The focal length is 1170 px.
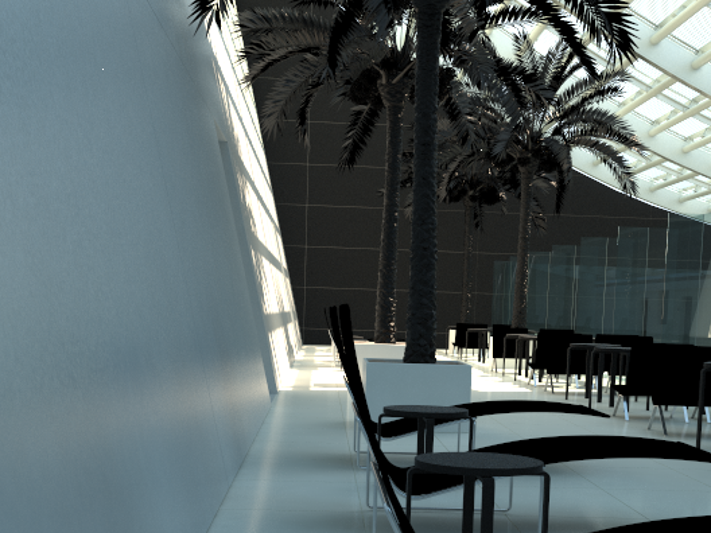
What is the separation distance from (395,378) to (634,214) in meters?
27.0

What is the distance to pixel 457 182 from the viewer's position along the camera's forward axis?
32805mm

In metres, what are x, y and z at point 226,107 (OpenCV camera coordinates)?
(-1.82, -2.22, 17.32)

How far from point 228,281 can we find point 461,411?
3773 mm

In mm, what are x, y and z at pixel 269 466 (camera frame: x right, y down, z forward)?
(-615, 1423, 8310)

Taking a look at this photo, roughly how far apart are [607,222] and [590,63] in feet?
79.1

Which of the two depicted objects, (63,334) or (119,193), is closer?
(63,334)

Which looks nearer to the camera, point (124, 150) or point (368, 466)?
point (124, 150)

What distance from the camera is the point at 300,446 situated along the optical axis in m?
9.60

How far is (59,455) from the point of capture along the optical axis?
318 cm

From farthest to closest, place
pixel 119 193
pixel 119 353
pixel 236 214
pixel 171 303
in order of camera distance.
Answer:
pixel 236 214, pixel 171 303, pixel 119 193, pixel 119 353

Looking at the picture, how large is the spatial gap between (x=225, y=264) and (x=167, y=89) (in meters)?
2.45

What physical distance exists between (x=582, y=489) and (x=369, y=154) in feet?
95.9

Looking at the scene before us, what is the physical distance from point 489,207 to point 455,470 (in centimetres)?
3207

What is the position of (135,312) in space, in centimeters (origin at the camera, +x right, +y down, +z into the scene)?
(-93, 20, 502)

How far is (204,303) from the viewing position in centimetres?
806

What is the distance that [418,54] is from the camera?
11.8 meters

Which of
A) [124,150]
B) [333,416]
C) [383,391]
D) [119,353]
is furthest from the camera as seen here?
[333,416]

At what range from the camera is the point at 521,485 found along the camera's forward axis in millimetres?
7742

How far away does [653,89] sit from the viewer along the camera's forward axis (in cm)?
2660

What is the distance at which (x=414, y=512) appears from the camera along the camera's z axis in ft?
21.5

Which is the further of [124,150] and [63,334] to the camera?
[124,150]

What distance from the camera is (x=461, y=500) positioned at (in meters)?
7.04
